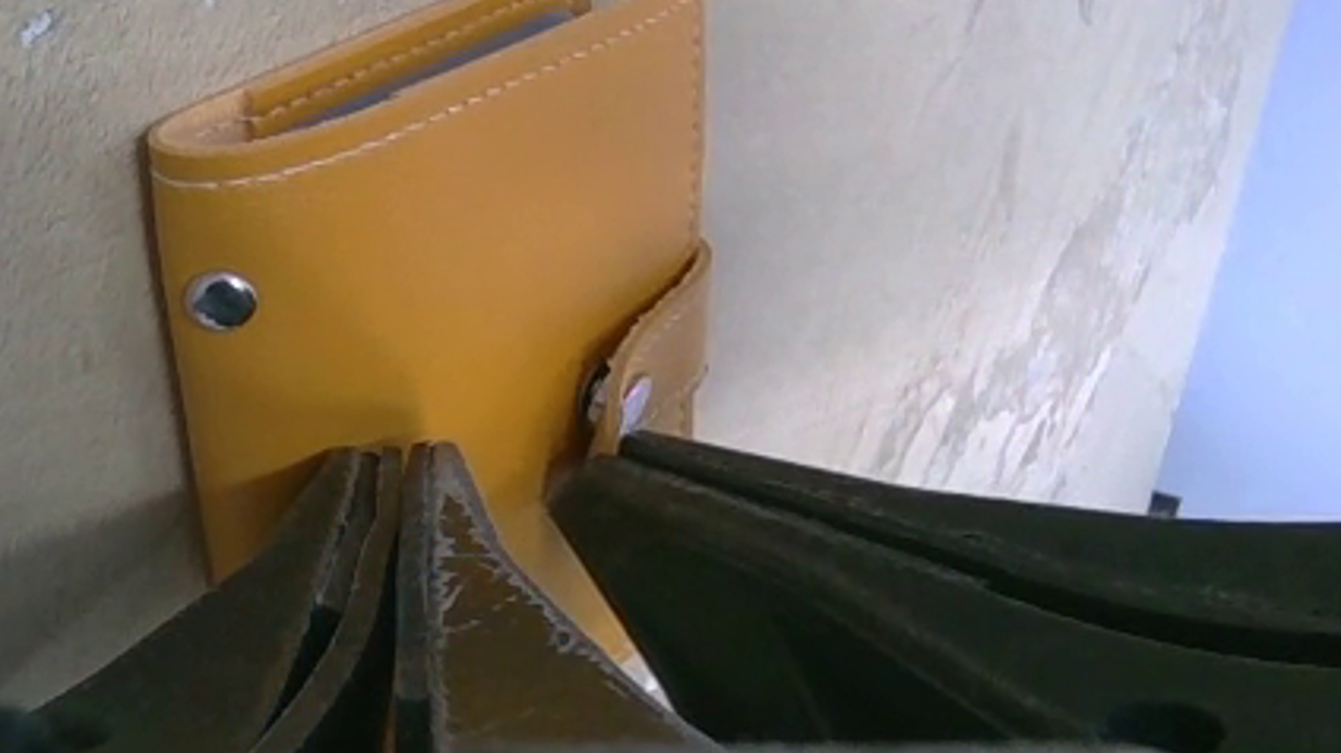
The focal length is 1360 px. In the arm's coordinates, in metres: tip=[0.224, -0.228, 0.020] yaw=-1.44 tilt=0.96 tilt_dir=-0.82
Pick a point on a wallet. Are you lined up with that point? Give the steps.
Wallet: pixel (425, 200)
Going straight down, the gripper lands at: (398, 477)
Gap right in the image ~ 0.004 m
Gap up in the image ~ 0.031 m
Image right, in the arm's axes = (cos(yaw), sin(yaw)) = (cos(-1.44), sin(-1.44)) = (0.130, -0.991)
Image up, in the arm's axes = (-sin(yaw), cos(yaw)) = (0.991, 0.130)
Move = gap right * image right + gap up * image up = 0.004 * (0.130, -0.991) + 0.031 * (0.991, 0.130) = (0.031, 0.000) m
New position = tip + move = (0.224, -0.228) + (0.031, 0.000) = (0.255, -0.228) m
Distance to move = sqrt(0.031**2 + 0.000**2) = 0.031 m
Lined up (within 0.02 m)? 0.031 >= 0.02, so no
